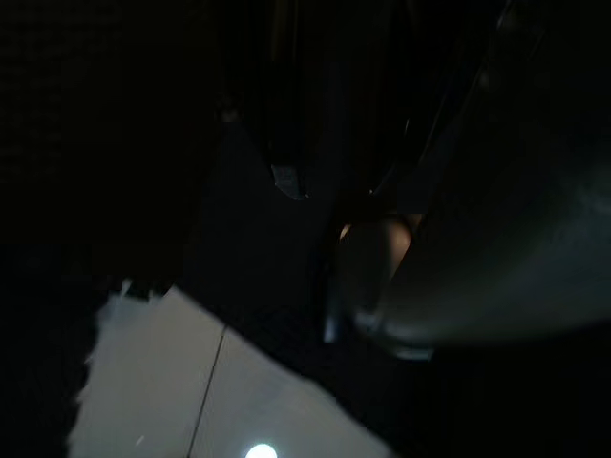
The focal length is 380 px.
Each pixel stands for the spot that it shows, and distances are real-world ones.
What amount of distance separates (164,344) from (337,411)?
0.882 ft

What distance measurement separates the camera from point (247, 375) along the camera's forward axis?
1.798 ft

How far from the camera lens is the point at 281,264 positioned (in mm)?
577

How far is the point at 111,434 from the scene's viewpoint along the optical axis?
1.711 feet

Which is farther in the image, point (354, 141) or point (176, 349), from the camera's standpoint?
point (176, 349)

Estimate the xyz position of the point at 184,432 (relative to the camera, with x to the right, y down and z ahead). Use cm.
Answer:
(-17.1, 28.3, 52.9)

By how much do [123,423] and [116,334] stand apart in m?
0.124

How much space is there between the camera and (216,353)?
0.553 meters

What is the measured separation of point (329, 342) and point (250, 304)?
0.131 meters

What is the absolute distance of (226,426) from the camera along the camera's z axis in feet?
1.751

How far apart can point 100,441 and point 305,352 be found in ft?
1.017

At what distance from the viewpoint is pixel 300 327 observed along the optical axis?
0.564 metres

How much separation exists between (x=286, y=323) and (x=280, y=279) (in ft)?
0.223

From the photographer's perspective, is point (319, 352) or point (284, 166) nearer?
point (284, 166)

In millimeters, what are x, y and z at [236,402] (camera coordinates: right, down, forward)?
(-100, 244, 541)

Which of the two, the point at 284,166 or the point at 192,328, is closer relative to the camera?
the point at 284,166

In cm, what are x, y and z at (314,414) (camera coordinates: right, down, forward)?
(1.3, 26.1, 53.9)

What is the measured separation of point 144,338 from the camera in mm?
551

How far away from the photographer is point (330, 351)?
0.554 meters

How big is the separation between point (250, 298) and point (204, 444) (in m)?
0.213

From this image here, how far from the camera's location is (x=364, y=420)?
1.754 ft
